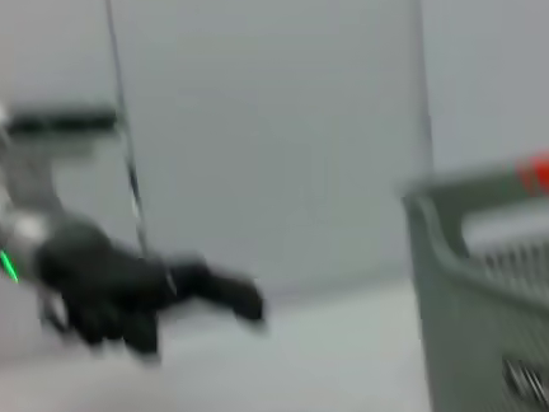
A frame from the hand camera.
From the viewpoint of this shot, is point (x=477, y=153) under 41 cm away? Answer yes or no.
no
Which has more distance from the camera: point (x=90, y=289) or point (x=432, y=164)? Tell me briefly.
Looks like point (x=432, y=164).
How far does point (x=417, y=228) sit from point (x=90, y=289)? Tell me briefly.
21.2 cm
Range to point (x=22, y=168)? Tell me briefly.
Somewhere near 59.2 cm.
